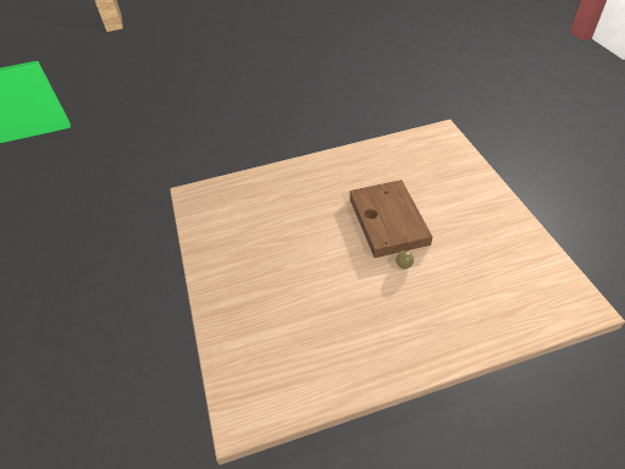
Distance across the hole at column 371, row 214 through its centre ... 32 mm
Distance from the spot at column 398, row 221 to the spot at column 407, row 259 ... 115 mm
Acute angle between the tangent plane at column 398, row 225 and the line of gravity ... 90 deg
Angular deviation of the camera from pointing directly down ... 41 deg
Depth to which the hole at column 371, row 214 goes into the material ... 25 mm
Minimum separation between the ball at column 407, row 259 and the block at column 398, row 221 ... 17 mm
